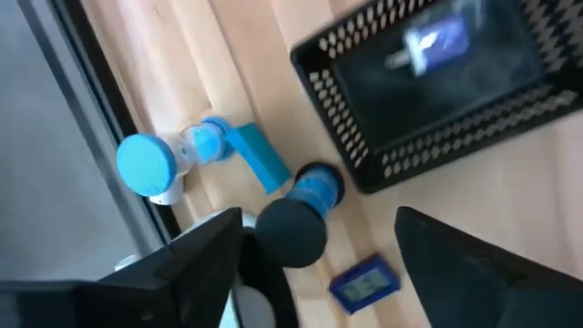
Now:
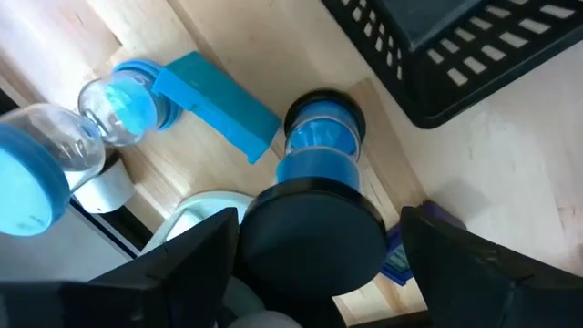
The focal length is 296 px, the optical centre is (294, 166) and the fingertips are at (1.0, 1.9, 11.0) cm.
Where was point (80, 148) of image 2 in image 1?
[183, 159]
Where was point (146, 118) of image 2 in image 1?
[213, 152]
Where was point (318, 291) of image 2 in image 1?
[286, 260]
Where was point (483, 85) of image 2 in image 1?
[394, 178]
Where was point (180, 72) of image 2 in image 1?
[242, 132]
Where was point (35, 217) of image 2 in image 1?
[156, 186]
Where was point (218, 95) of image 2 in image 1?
[259, 150]
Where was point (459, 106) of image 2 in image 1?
[382, 186]
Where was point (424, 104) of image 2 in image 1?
[367, 182]
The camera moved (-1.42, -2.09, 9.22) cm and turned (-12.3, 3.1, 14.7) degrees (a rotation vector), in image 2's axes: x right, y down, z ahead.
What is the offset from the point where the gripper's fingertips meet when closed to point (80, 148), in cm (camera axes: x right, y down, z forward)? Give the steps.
In image 1: (183, 159)
Lens distortion: small
Corrected for the turn = (183, 159) rotated by (12.3, -3.1, -14.7) degrees = (156, 126)
Parallax in x = 156 - 80 = 76 px
Pixels from centre = 156 - 294 = -138 px
Depth = (focal length × move right - pixels from centre × move ahead) / parallax = (296 × (-1.42) - (-138) × 9.22) / 76 = (-420.32 - (-1272.36)) / 76 = 852.04 / 76 = 11.2 cm
Right of the camera = (x - centre x) × depth / focal length = (80 - 294) × 11.2 / 296 = -8.1 cm
Down from the camera = (y - centre y) × depth / focal length = (148 - 166) × 11.2 / 296 = -0.7 cm
From the fingertips = (right, down, depth) - fingertips = (-8.1, -0.7, 11.2) - (1.0, 1.9, 11.0) = (-9.1, -2.6, 0.2) cm
Between the fingers? no
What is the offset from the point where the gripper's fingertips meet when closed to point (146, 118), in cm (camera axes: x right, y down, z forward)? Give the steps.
In image 1: (213, 152)
Lens distortion: small
Corrected for the turn = (213, 152) rotated by (12.3, -3.1, -14.7) degrees = (184, 111)
Parallax in x = 184 - 146 = 38 px
Pixels from centre = 184 - 294 = -110 px
Depth = (focal length × move right - pixels from centre × move ahead) / parallax = (296 × (-1.42) - (-110) × 9.22) / 38 = (-420.32 - (-1014.2)) / 38 = 593.88 / 38 = 15.6 cm
Right of the camera = (x - centre x) × depth / focal length = (146 - 294) × 15.6 / 296 = -7.8 cm
Down from the camera = (y - centre y) × depth / focal length = (118 - 166) × 15.6 / 296 = -2.5 cm
From the fingertips = (right, down, depth) - fingertips = (-7.8, -2.5, 15.6) - (1.0, 1.9, 11.0) = (-8.8, -4.4, 4.6) cm
Between the fingers? no
